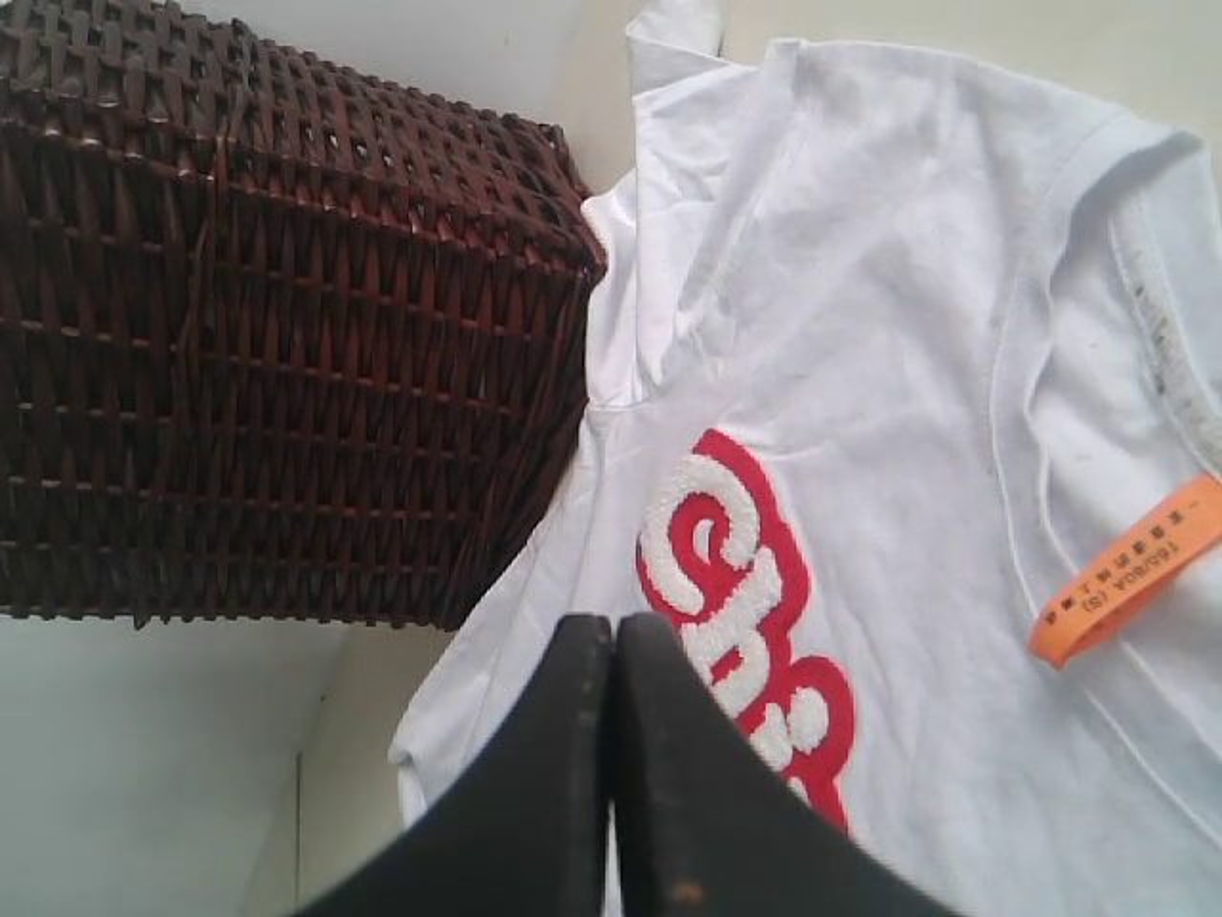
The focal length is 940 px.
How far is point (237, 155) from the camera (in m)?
0.41
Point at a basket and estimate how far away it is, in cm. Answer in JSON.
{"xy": [251, 325], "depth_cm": 43.6}
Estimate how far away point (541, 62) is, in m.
0.67
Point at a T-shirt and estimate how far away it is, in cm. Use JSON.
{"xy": [898, 325], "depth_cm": 29.8}
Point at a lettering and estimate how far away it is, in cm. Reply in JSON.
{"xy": [736, 602], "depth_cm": 35.2}
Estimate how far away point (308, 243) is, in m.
0.42
